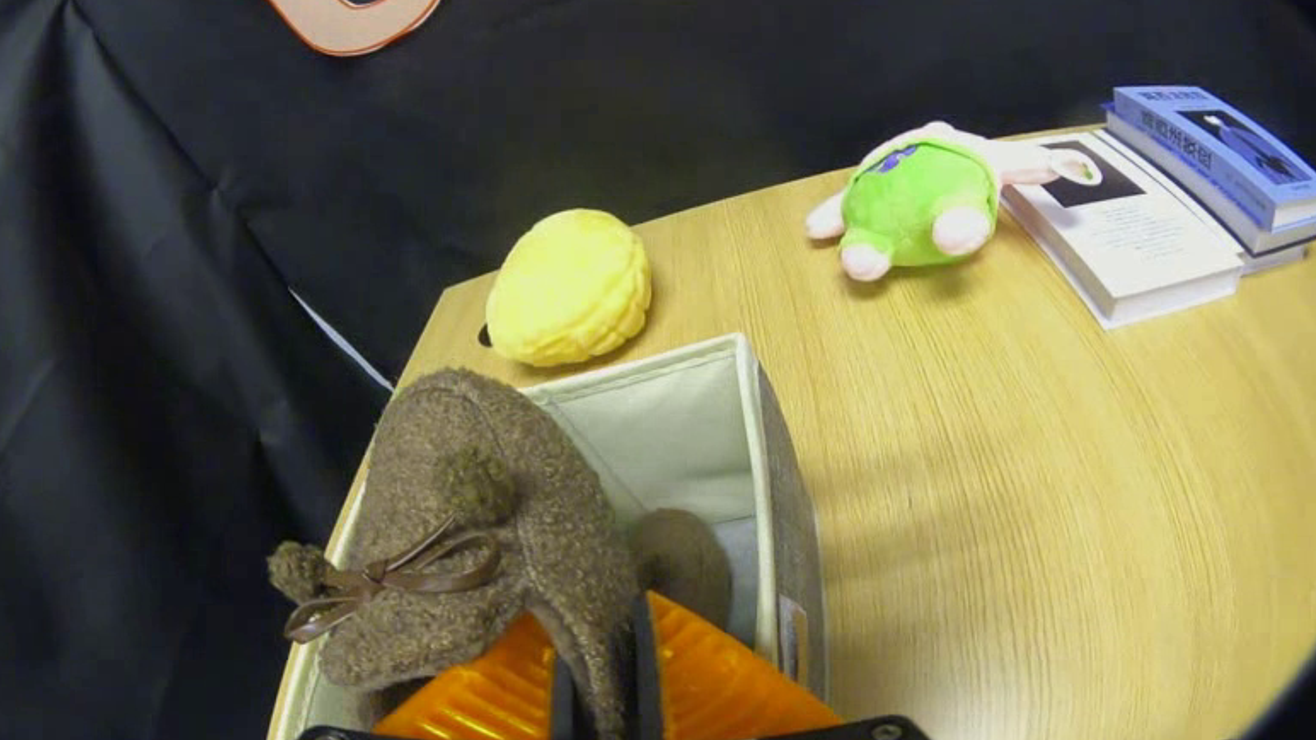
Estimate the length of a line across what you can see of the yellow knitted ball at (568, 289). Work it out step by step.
Physical size: about 14.5 cm
Edge pixels: (491, 289), (653, 289)
Size in pixels = 653 - 491 = 162 px
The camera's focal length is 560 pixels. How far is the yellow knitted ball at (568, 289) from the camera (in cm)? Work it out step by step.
Distance from the camera = focal length * physical size / size in pixels = 560 * 14.5 / 162 = 50.1 cm
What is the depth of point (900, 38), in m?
0.459
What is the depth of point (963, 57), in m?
0.453
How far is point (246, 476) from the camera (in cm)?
72.5
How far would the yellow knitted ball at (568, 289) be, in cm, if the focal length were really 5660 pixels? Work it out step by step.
Distance from the camera = focal length * physical size / size in pixels = 5660 * 14.5 / 162 = 506.6 cm
